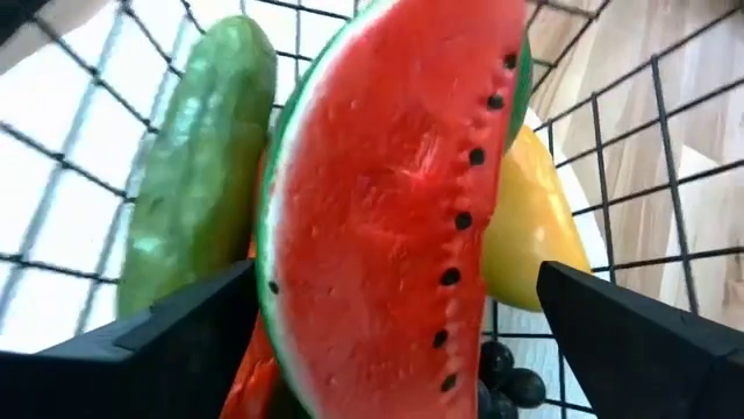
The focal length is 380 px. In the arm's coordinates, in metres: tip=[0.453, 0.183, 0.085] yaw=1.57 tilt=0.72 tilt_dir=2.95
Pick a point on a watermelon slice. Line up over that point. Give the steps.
Watermelon slice: pixel (380, 175)
Where the gripper would land: (409, 278)
Offset right in the picture ≈ -0.014 m
Offset up in the picture ≈ 0.016 m
Picture right, in the arm's axes = (cos(yaw), sin(yaw)) = (cos(1.57), sin(1.57)) = (0.001, 1.000)
Picture up, in the arm's axes = (-sin(yaw), cos(yaw)) = (-1.000, 0.001)
Move = offset right · picture right + offset up · picture up = -0.014 · (0.001, 1.000) + 0.016 · (-1.000, 0.001) = (-0.016, -0.014) m
Target = tip + move = (0.453, 0.183) + (-0.016, -0.014) = (0.437, 0.169) m
Length of the move = √((-0.016)² + (-0.014)²) = 0.021 m
Lined up to begin with (within 0.02 m)? 0.021 ≥ 0.02, so no
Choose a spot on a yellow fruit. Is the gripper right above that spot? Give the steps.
Yellow fruit: pixel (530, 236)
Where the gripper would land: (409, 278)
Offset right in the picture ≈ 0.060 m
Offset up in the picture ≈ 0.024 m
Picture right, in the arm's axes = (cos(yaw), sin(yaw)) = (cos(1.57), sin(1.57)) = (0.001, 1.000)
Picture up, in the arm's axes = (-sin(yaw), cos(yaw)) = (-1.000, 0.001)
Move = offset right · picture right + offset up · picture up = 0.060 · (0.001, 1.000) + 0.024 · (-1.000, 0.001) = (-0.024, 0.060) m
Target = tip + move = (0.453, 0.183) + (-0.024, 0.060) = (0.429, 0.243) m
Length of the move = √((-0.024)² + 0.060²) = 0.065 m
Lined up (within 0.02 m)? 0.065 ≥ 0.02, so no
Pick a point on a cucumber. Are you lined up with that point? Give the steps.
Cucumber: pixel (190, 227)
Where the gripper would land: (409, 278)
Offset right in the picture ≈ -0.069 m
Offset up in the picture ≈ 0.018 m
Picture right, in the arm's axes = (cos(yaw), sin(yaw)) = (cos(1.57), sin(1.57)) = (0.001, 1.000)
Picture up, in the arm's axes = (-sin(yaw), cos(yaw)) = (-1.000, 0.001)
Move = offset right · picture right + offset up · picture up = -0.069 · (0.001, 1.000) + 0.018 · (-1.000, 0.001) = (-0.018, -0.069) m
Target = tip + move = (0.453, 0.183) + (-0.018, -0.069) = (0.435, 0.114) m
Length of the move = √((-0.018)² + (-0.069)²) = 0.071 m
Lined up (within 0.02 m)? 0.071 ≥ 0.02, so no
